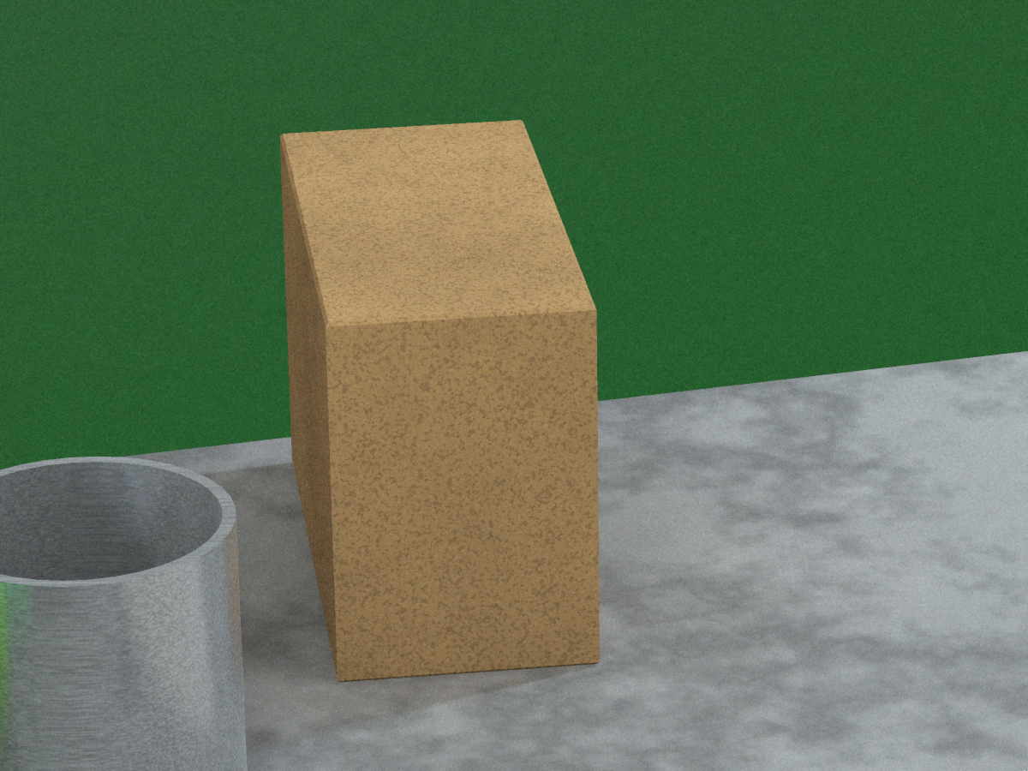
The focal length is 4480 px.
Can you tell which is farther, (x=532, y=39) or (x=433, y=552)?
(x=532, y=39)

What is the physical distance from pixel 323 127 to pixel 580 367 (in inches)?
92.67

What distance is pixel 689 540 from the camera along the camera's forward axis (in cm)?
114.6

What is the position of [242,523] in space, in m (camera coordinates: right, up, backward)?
(-0.070, -0.036, -1.160)

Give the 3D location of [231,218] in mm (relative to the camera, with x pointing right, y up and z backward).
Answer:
(-203, 120, -3213)

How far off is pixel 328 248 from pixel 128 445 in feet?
5.81

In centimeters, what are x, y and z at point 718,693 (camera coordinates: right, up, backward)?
(4.9, -7.3, -106.6)

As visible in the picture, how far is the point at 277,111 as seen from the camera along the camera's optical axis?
342.5 cm

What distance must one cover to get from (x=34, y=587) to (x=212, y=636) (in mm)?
44

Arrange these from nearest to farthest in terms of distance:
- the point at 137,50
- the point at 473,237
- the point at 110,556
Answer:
1. the point at 110,556
2. the point at 473,237
3. the point at 137,50

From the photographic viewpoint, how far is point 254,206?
3235 mm

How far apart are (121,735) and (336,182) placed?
0.21 meters

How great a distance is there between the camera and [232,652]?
985 mm

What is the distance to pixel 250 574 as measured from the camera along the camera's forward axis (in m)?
1.13

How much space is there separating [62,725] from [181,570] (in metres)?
0.04

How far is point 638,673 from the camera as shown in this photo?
1077mm

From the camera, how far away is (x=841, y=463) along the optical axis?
1.19m

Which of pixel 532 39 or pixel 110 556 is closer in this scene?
pixel 110 556

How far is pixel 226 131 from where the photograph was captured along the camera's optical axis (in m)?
3.38

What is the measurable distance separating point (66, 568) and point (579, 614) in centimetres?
13.0

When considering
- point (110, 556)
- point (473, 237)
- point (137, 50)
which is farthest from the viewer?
point (137, 50)

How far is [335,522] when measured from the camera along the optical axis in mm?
1058
